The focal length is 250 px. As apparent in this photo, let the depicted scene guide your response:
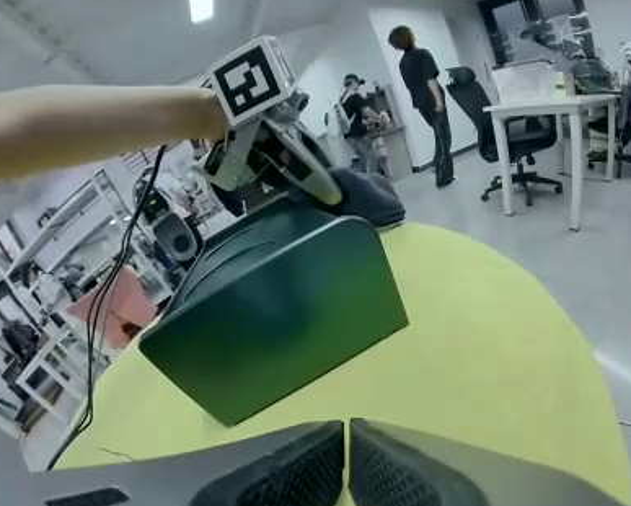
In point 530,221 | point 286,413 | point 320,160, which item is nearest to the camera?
point 286,413

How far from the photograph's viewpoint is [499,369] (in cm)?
9.5

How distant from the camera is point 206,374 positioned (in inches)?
5.00

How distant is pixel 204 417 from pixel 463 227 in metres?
1.917

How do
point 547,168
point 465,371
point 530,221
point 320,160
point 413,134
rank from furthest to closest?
point 413,134
point 547,168
point 530,221
point 320,160
point 465,371

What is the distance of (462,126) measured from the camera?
3.521 metres

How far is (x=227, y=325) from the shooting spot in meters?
0.124

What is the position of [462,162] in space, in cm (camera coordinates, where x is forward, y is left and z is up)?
(318.8, -205.9, 138.7)

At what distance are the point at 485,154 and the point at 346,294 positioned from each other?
228.8 cm

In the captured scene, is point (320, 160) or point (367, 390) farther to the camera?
point (320, 160)

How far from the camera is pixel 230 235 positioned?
337 mm

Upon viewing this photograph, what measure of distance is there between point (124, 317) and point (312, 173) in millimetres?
2461

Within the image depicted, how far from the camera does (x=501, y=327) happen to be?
116 mm

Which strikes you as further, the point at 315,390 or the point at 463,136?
the point at 463,136

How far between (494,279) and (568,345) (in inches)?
2.91

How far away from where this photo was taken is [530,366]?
87mm

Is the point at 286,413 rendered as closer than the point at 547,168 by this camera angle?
Yes

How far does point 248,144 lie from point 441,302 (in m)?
0.243

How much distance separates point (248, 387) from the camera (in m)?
0.136

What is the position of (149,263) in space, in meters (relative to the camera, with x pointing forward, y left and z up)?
(3.088, 2.244, -0.070)

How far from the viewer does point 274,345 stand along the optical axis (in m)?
0.133

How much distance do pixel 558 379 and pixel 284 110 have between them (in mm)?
323

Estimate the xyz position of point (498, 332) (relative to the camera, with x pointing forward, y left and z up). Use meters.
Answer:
(0.114, -0.105, -0.042)
